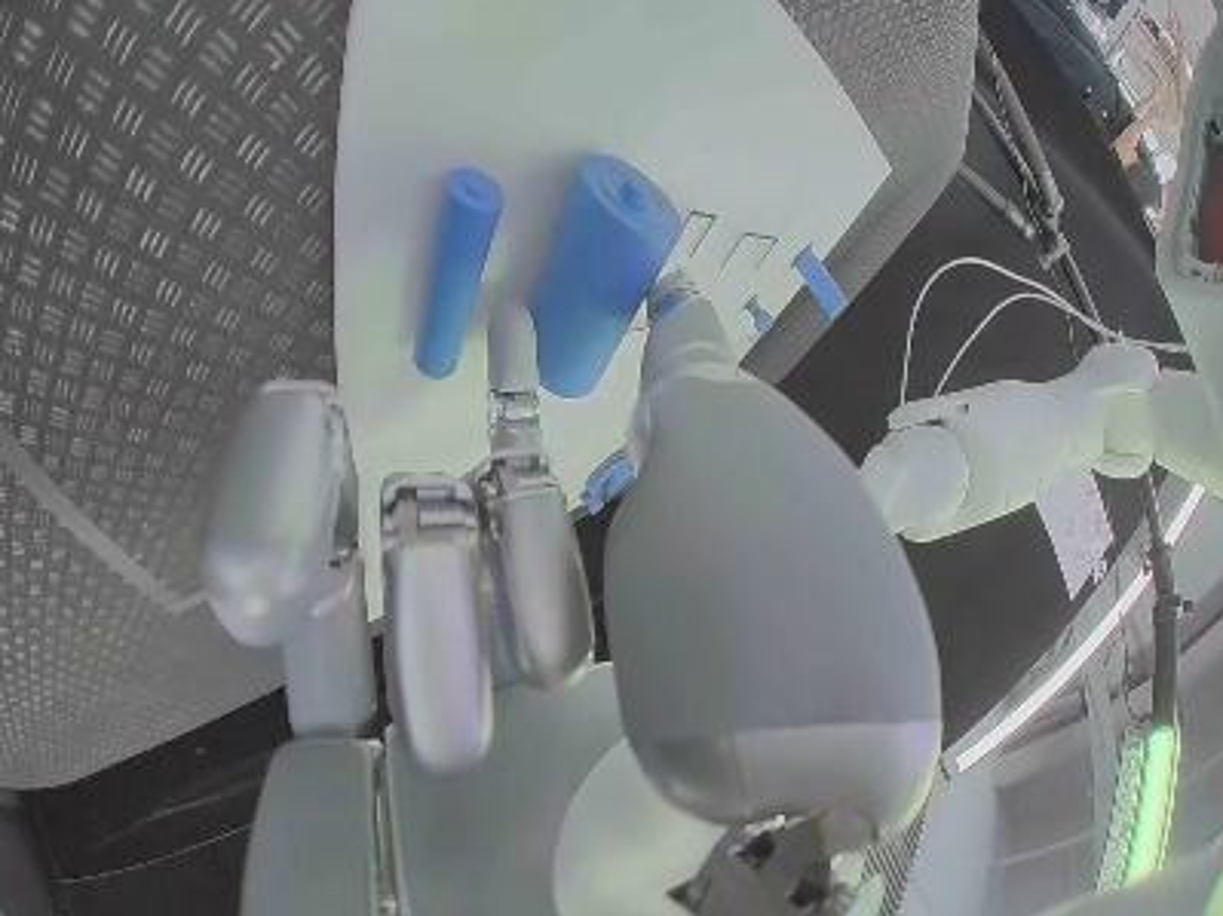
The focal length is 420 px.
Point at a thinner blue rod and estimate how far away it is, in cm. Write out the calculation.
Pixel: (455, 264)
Opposite edges: (428, 373), (479, 171)
Size in the image = √((479 - 428)² + (373 - 171)²) = 208 px
True size ≈ 4.9 cm
Depth = focal length · true size / size in the image = 420 · 4.9 / 208 = 9.9 cm
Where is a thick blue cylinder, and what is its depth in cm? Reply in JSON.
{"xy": [602, 274], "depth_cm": 11.0}
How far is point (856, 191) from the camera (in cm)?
26.6
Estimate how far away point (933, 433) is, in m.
0.307
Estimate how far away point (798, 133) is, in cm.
16.3
